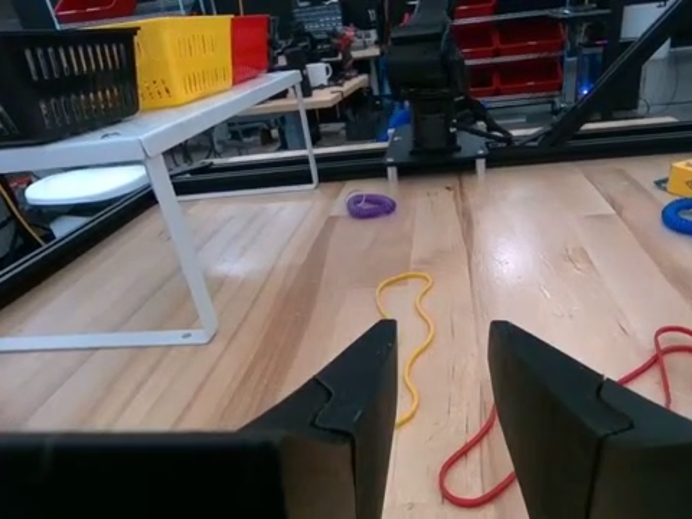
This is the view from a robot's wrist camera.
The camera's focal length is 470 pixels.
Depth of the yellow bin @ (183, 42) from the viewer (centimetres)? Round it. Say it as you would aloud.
Thirty-three centimetres.
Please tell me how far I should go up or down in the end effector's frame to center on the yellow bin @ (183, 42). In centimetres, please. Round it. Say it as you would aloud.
Up nine centimetres.
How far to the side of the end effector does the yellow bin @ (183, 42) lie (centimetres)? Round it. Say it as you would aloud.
Left seventeen centimetres.
